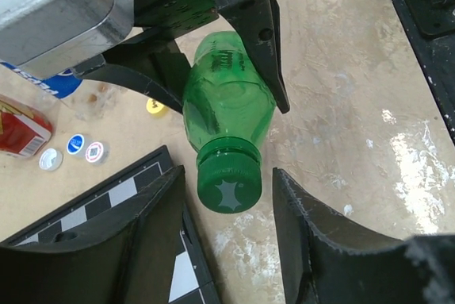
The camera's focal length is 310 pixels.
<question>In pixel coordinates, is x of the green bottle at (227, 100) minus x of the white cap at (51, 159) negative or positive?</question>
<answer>Positive</answer>
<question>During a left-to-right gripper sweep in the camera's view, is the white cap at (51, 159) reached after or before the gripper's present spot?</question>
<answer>Before</answer>
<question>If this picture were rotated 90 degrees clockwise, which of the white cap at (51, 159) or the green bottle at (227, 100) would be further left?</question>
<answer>The white cap</answer>
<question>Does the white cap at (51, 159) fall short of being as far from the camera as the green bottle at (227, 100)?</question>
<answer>No</answer>
